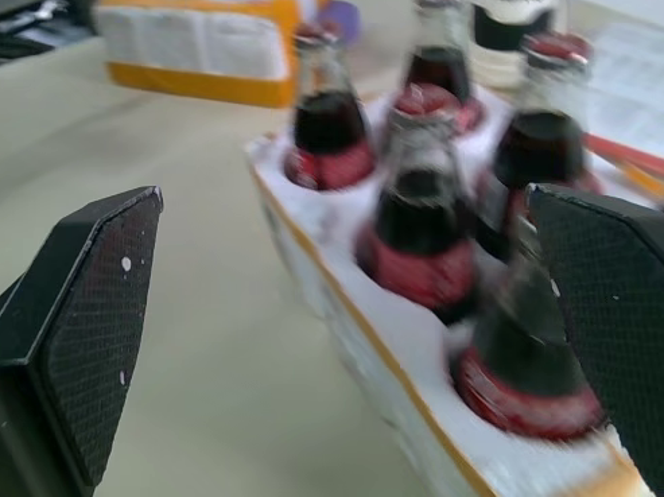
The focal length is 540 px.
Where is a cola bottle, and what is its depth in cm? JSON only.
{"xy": [332, 156], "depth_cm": 30.6}
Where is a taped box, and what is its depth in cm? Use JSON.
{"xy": [395, 345], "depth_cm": 21.9}
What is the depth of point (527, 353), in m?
0.175
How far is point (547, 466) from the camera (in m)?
0.172
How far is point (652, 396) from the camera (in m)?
0.068
